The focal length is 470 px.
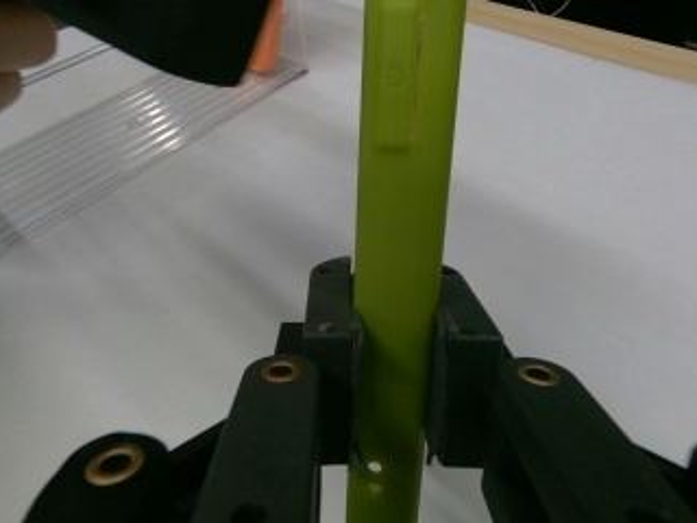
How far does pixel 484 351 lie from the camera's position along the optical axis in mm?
73

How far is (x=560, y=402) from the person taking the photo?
0.207ft

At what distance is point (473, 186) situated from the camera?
25.9cm

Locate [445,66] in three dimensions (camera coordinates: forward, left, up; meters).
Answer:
(0.069, -0.014, 0.028)

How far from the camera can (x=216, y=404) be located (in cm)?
18.5

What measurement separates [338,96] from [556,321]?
0.209 metres

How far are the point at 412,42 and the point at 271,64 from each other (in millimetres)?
311

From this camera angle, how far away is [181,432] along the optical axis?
0.586ft

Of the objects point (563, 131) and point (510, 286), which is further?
point (563, 131)

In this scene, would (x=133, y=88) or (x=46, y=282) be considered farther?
(x=133, y=88)

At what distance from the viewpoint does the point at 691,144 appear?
0.888ft

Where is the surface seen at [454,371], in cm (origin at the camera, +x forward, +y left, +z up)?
(7.3, -1.6, -1.7)

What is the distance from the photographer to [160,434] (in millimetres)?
179

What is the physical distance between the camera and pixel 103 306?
22.0 cm

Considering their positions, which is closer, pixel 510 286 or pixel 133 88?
pixel 510 286

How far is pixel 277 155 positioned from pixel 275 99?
0.212 feet

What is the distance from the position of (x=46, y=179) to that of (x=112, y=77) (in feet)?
0.406
